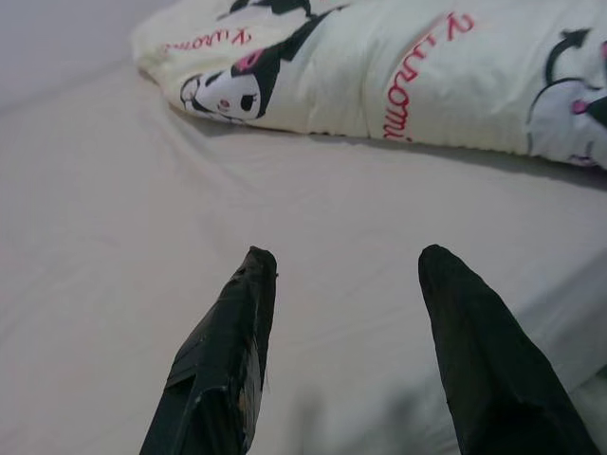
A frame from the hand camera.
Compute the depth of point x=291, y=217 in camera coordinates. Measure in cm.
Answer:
35.3 centimetres.
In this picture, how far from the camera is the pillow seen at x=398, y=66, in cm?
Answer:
34.0 centimetres.
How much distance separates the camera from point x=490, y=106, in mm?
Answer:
306 millimetres.
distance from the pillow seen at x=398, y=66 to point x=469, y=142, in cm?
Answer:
9.1 centimetres.
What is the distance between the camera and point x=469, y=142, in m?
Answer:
0.340 metres.
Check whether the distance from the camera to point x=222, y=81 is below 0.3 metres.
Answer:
No.
